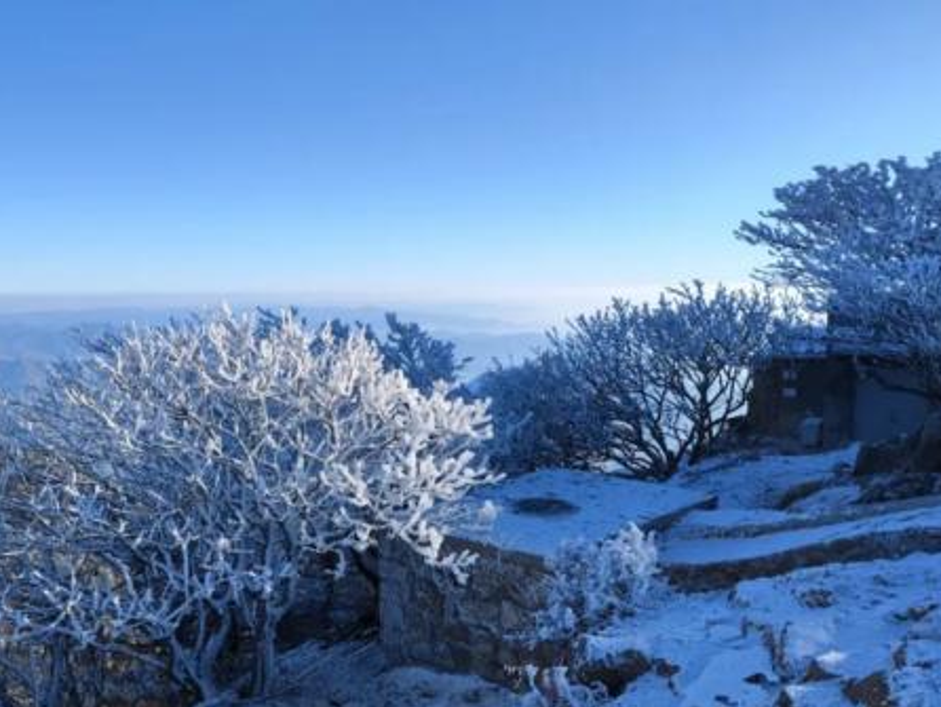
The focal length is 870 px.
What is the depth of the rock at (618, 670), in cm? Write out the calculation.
Edge pixels: (581, 683), (648, 656)
True size ≈ 32.7 cm
Size in pixels = √((648 − 581)² + (683 − 656)²) = 72 px
Depth = focal length × true size / size in pixels = 870 × 32.7 / 72 = 395.1 cm
